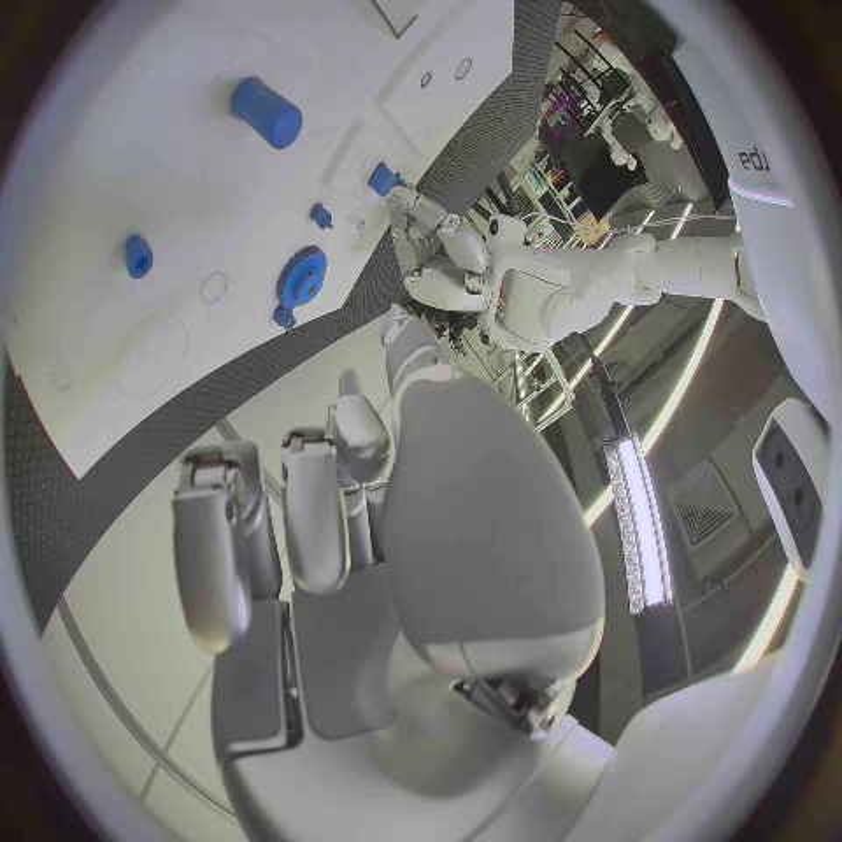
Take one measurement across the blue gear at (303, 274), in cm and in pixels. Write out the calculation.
Real size ≈ 6.0 cm
Edges: (287, 307), (317, 247)
Size in pixels = √((317 − 287)² + (307 − 247)²) = 67 px
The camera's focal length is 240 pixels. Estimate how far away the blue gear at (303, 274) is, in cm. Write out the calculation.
Distance = focal length × real size ÷ size in pixels = 240 × 6.0 ÷ 67 = 21.5 cm
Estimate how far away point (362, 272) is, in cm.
36.8
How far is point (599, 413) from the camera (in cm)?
242.5
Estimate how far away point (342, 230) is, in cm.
23.1
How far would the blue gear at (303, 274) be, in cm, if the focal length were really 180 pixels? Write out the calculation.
Distance = focal length × real size ÷ size in pixels = 180 × 6.0 ÷ 67 = 16.1 cm
